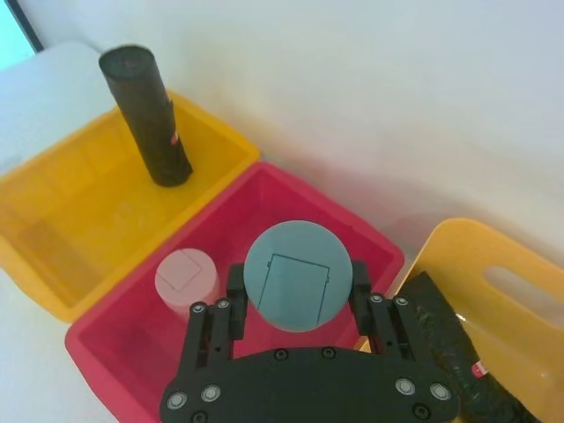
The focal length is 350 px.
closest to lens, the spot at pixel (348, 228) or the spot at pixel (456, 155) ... spot at pixel (456, 155)
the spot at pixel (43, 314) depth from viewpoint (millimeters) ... 340
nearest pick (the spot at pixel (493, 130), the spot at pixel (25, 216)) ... spot at pixel (493, 130)
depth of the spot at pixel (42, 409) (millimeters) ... 302
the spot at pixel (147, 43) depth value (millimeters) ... 477
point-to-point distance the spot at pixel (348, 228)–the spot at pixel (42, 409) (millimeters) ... 318
